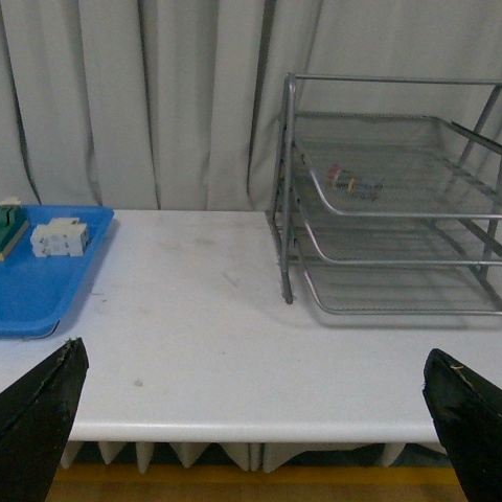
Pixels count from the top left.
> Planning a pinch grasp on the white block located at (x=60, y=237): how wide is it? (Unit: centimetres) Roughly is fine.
That'd be about 8 centimetres.
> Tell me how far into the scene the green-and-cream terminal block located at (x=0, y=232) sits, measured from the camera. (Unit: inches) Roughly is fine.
That's 25 inches.
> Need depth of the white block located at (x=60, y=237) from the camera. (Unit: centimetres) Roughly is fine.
Its depth is about 60 centimetres.
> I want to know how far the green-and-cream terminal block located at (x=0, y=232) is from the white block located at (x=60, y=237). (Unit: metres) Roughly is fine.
I'd say 0.11 metres.
